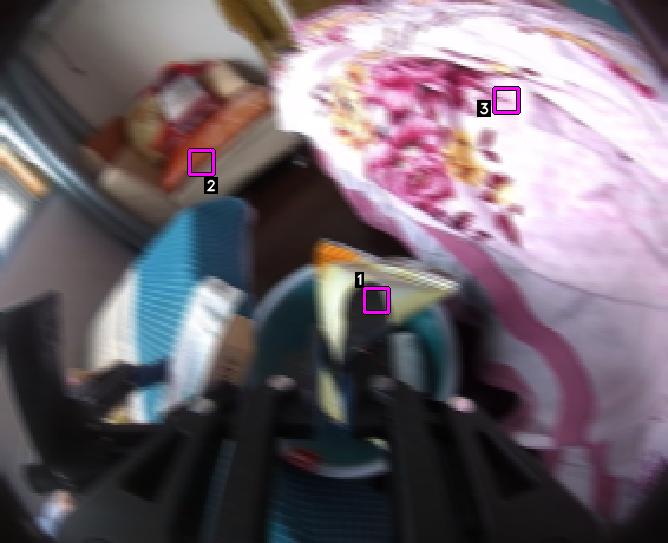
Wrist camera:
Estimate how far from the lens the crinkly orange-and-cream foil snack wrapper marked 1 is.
9.6 centimetres
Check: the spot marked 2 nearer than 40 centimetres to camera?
no
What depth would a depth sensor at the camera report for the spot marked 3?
13.2 centimetres
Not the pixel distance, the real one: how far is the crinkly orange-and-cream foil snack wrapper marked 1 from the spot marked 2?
110.8 centimetres
